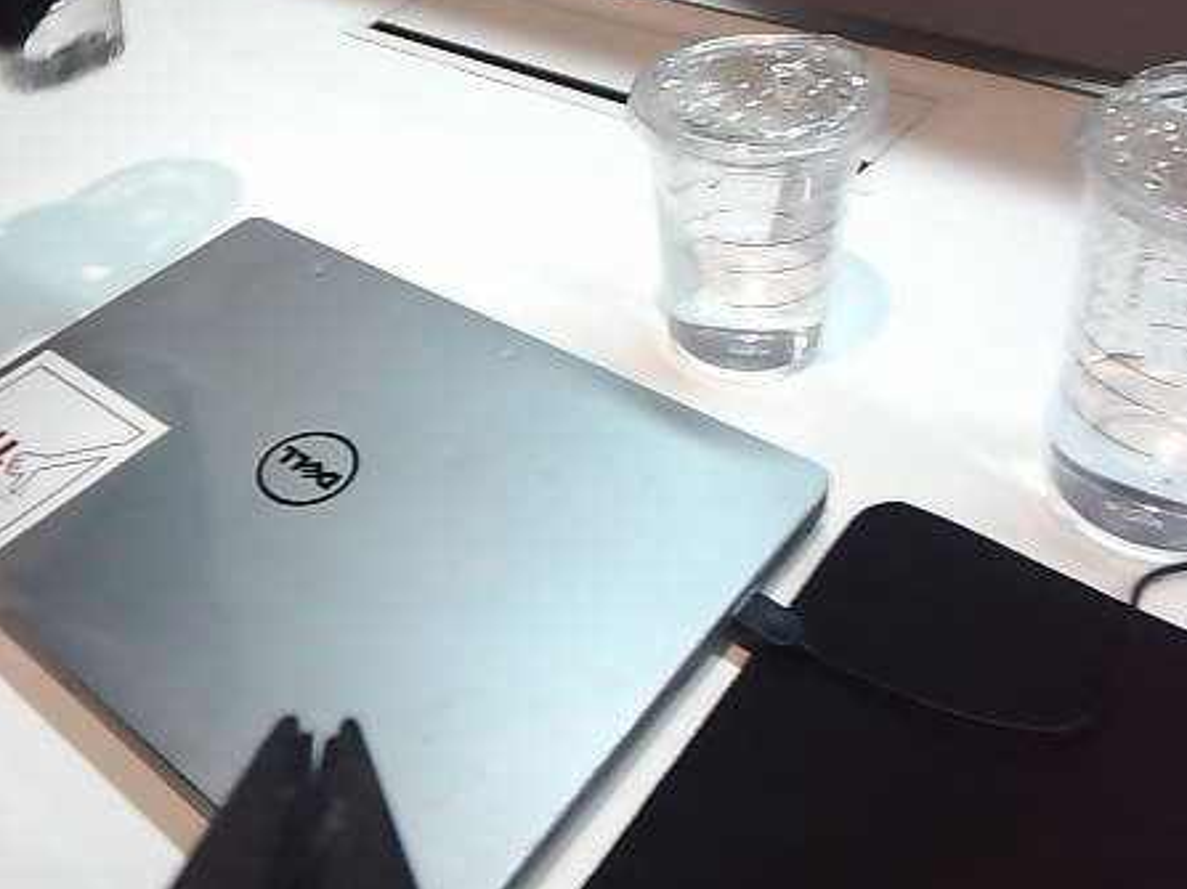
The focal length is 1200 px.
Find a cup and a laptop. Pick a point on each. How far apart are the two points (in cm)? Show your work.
Cup: at (755, 120), depth ~ 45.0 cm
Laptop: at (282, 484), depth ~ 46.8 cm
Difference across the image ~ 22.6 cm
Depth difference = 46.8 - 45.0 = 1.8 cm
Straight-line distance = sqrt(difference across the image**2 + depth difference**2) = sqrt(22.6**2 + 1.8**2) = 22.7 cm
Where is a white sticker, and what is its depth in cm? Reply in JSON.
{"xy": [41, 436], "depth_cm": 50.6}
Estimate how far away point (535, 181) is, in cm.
66.6
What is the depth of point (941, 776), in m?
0.359
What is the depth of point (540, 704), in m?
0.380
